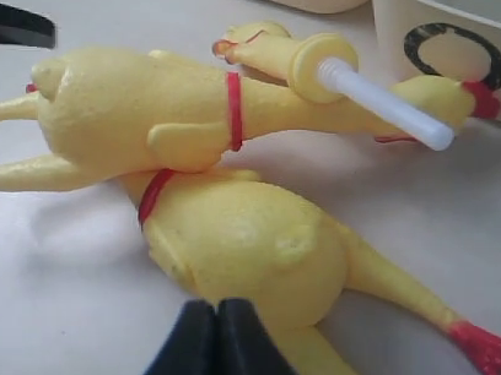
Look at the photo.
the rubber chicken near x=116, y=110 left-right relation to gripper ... Left.
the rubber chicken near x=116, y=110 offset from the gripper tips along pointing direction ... 229 mm.
